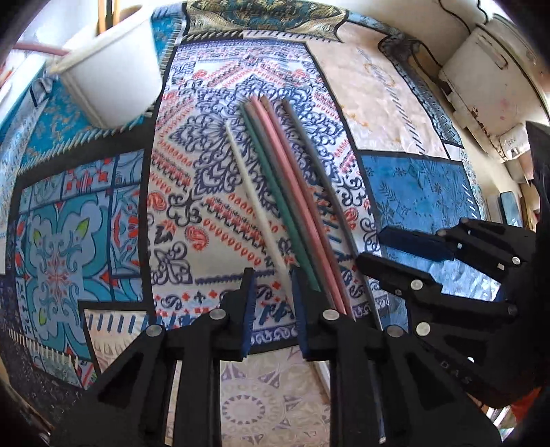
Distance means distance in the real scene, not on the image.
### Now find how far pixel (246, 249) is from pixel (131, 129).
around 14.7 centimetres

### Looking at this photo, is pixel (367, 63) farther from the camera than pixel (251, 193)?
yes

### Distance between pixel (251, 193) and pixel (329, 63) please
around 21.3 centimetres

